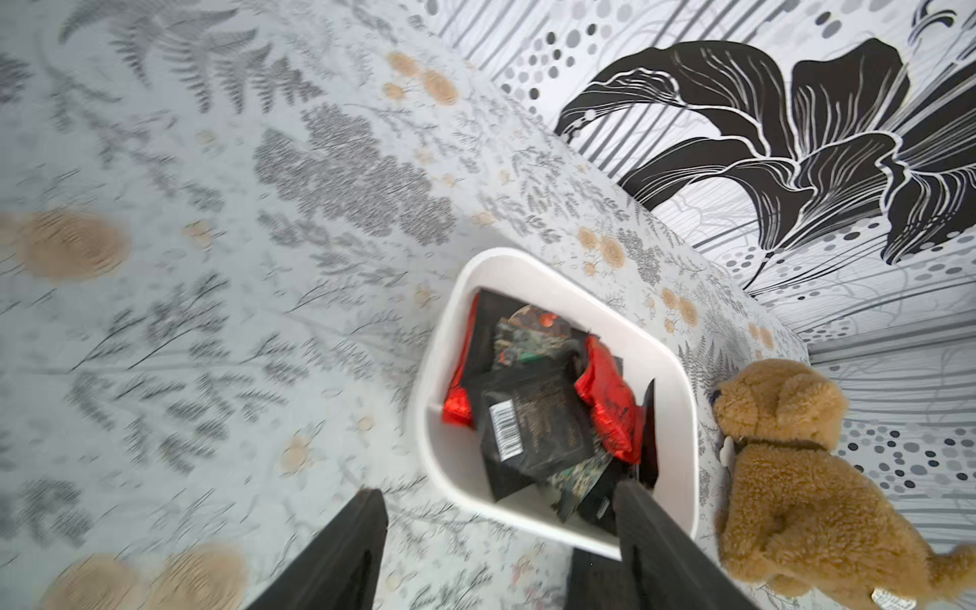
Distance from the jaw tips to the white box at (527, 265) along the approach axis?
A: 27.0 cm B: 18.4 cm
B
Please say whether the white box at (527, 265) lies to the right of the robot's hand.
A: Yes B: No
A
